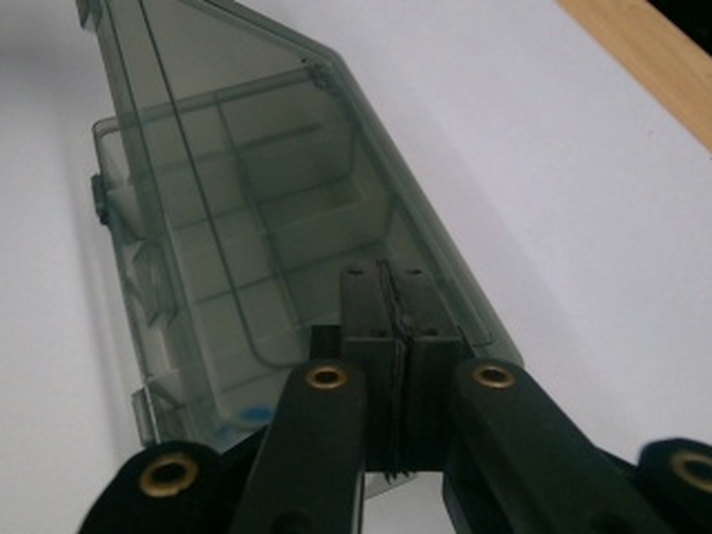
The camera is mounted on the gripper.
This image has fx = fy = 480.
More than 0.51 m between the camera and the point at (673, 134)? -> No
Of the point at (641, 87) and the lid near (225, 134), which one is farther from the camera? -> point at (641, 87)
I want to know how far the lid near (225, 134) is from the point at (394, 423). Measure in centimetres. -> 22.8
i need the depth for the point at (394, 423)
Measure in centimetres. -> 8.2
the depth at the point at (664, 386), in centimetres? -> 23.6
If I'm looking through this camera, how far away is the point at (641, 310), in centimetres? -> 25.6
